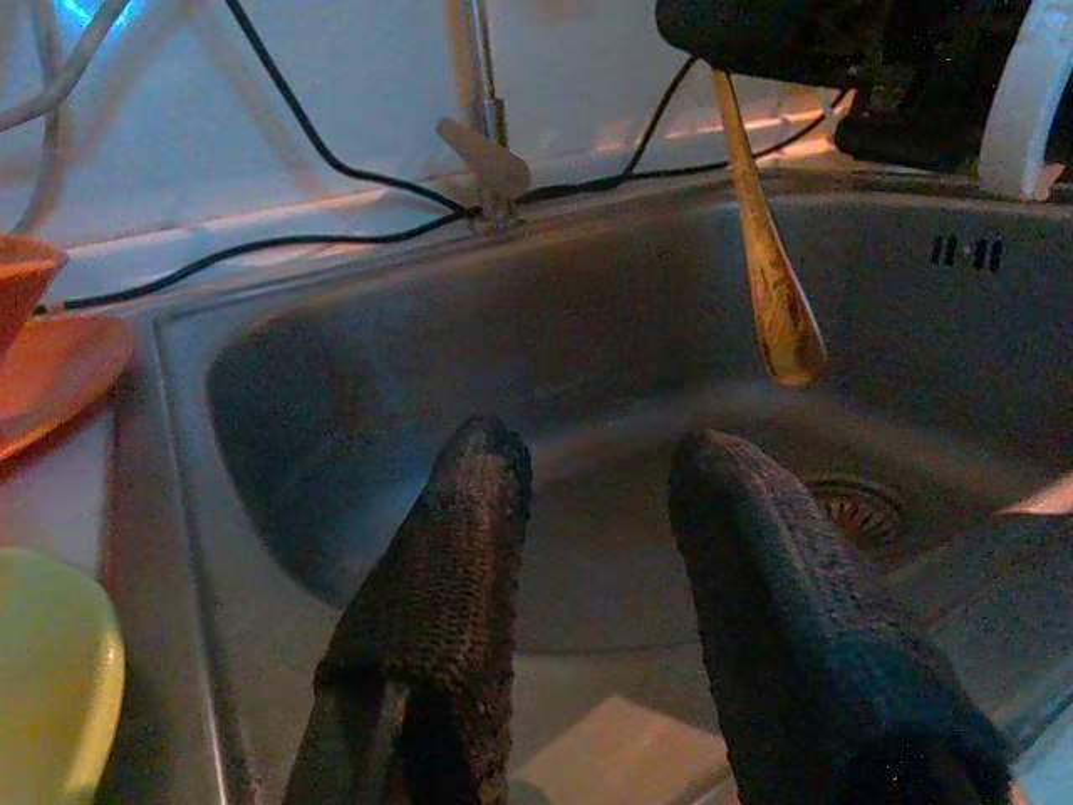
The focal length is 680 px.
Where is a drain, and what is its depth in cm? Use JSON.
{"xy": [862, 507], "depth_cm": 47.5}
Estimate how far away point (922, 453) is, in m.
0.479
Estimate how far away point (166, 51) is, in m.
0.411
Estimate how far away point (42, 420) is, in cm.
24.6
